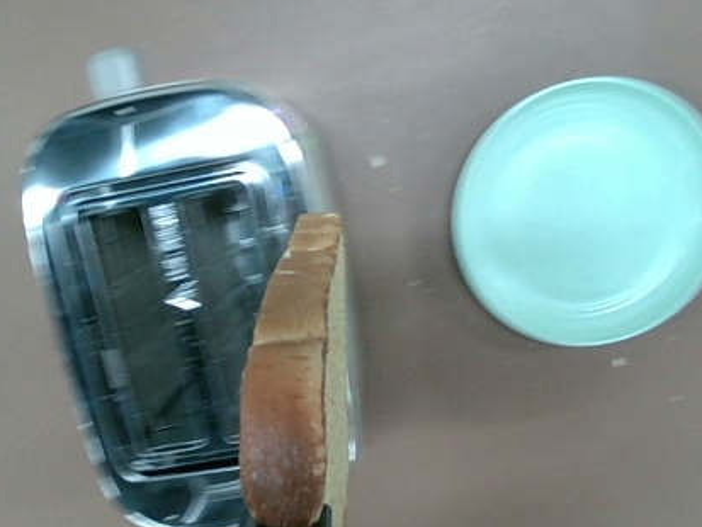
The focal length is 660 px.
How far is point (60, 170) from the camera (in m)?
0.337
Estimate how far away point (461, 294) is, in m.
0.526
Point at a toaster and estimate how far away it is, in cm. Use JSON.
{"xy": [170, 328], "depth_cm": 35.6}
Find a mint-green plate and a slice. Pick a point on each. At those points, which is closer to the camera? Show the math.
Mint-green plate: at (592, 209), depth ~ 50.1 cm
Slice: at (289, 388), depth ~ 14.4 cm
Comparison: 14.4 < 50.1
Closer: slice
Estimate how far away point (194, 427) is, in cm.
36.6
